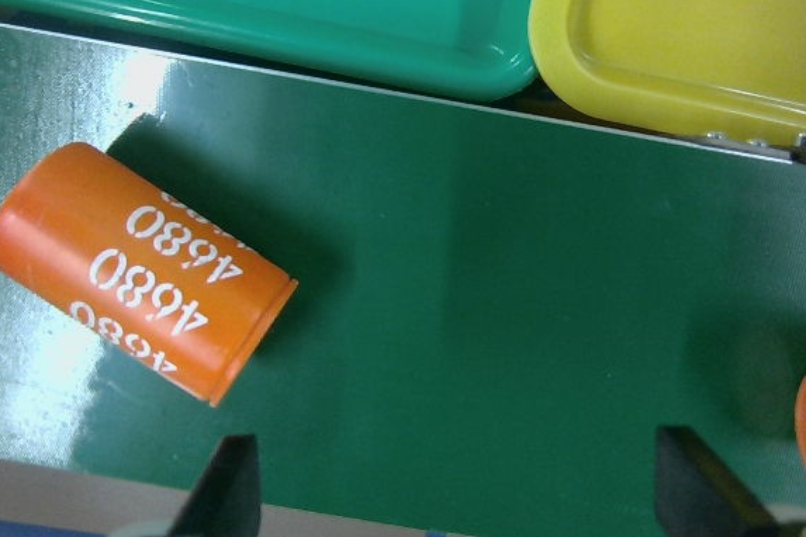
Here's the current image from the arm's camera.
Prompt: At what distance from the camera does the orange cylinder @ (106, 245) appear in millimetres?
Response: 184 mm

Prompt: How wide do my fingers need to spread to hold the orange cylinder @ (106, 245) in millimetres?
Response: 44 mm

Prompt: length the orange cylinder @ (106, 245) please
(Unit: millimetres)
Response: 82 mm

